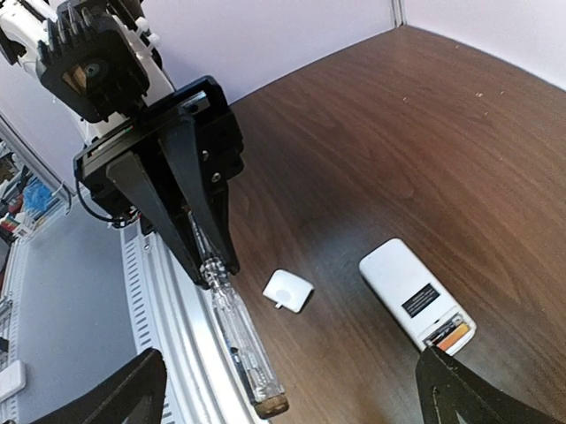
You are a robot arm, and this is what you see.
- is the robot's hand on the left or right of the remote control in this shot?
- left
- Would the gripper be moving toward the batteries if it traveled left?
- no
